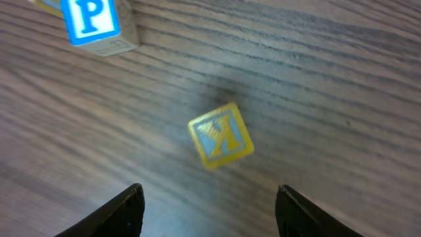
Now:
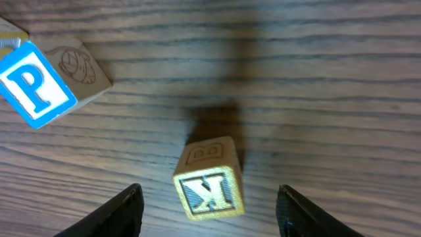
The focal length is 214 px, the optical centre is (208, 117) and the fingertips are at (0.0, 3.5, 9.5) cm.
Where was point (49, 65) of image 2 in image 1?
[112, 2]
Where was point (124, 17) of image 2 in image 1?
[170, 1]
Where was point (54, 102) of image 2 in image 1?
[101, 29]
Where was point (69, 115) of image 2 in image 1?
[92, 61]
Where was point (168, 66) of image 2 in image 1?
[189, 44]
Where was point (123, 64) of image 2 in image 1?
[156, 33]
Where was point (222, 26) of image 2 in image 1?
[237, 28]
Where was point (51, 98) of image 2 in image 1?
[100, 26]
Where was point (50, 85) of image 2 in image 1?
[105, 16]
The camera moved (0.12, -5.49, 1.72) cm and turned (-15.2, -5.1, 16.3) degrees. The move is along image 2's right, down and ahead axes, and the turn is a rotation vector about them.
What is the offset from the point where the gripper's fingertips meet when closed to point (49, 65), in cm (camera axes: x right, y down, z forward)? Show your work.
In image 1: (112, 2)
Lens distortion: small
With the camera's turn undone = (112, 2) rotated by (15.2, 5.1, -16.3) degrees = (79, -40)
Shift in y = -40 - 65 = -105 px
Pixels from centre = -40 - 117 = -157 px
Depth = (focal length * move down - pixels from centre * move ahead) / shift = (214 * (-5.49) - (-157) * 1.72) / (-105) = (-1174.86 - (-270.04)) / (-105) = -904.82 / (-105) = 8.6 cm
Right of the camera = (x - centre x) * depth / focal length = (49 - 208) * 8.6 / 214 = -6.4 cm
Down from the camera = (y - centre y) * depth / focal length = (65 - 117) * 8.6 / 214 = -2.1 cm
Offset = (right, down, depth) - fingertips = (-6.4, -2.1, 8.6) - (0.0, 3.5, 9.5) = (-6.4, -5.6, -0.9) cm
Between the fingers? no
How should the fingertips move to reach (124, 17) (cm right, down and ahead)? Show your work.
In image 1: (170, 1)
Lens distortion: small
With the camera's turn undone = (170, 1) rotated by (15.2, 5.1, -16.3) degrees = (138, -66)
Shift in y = -66 - 17 = -83 px
Pixels from centre = -66 - 117 = -183 px
Depth = (focal length * move down - pixels from centre * move ahead) / shift = (214 * (-5.49) - (-183) * 1.72) / (-83) = (-1174.86 - (-314.76)) / (-83) = -860.1 / (-83) = 10.4 cm
Right of the camera = (x - centre x) * depth / focal length = (124 - 208) * 10.4 / 214 = -4.1 cm
Down from the camera = (y - centre y) * depth / focal length = (17 - 117) * 10.4 / 214 = -4.9 cm
Offset = (right, down, depth) - fingertips = (-4.1, -4.9, 10.4) - (0.0, 3.5, 9.5) = (-4.1, -8.4, 0.9) cm
Between the fingers? no
